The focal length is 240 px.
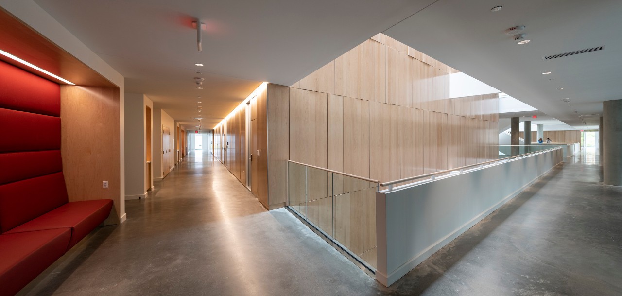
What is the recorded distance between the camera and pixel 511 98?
1473 cm

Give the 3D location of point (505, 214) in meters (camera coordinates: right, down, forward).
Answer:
(4.02, 1.38, 5.02)

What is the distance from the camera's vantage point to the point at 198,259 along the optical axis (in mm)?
3205

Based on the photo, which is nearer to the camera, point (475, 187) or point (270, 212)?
point (475, 187)

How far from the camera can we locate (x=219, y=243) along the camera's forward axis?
145 inches

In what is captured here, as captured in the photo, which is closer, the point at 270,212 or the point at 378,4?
the point at 378,4

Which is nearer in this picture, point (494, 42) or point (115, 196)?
point (494, 42)

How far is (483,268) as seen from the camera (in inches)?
116

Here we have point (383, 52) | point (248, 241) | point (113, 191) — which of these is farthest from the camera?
point (383, 52)

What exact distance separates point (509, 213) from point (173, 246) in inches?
252

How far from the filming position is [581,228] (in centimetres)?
430

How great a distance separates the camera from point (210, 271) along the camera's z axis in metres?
2.90

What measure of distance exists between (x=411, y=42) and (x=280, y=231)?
362 centimetres

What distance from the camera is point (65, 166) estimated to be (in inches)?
166

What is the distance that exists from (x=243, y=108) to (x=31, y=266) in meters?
6.62

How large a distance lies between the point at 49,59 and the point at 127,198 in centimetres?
461

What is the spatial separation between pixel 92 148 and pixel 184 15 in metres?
3.53

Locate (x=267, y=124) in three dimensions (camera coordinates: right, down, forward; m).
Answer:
(-0.99, -0.53, 5.50)

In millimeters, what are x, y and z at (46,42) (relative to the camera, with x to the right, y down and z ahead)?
(-2822, -1127, 2592)

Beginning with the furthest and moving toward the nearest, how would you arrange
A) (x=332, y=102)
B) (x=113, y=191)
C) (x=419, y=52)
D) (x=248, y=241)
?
(x=419, y=52) > (x=332, y=102) > (x=113, y=191) > (x=248, y=241)

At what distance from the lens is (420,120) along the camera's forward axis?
32.5 feet

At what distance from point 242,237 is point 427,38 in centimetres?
408

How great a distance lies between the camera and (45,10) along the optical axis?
2.46 metres
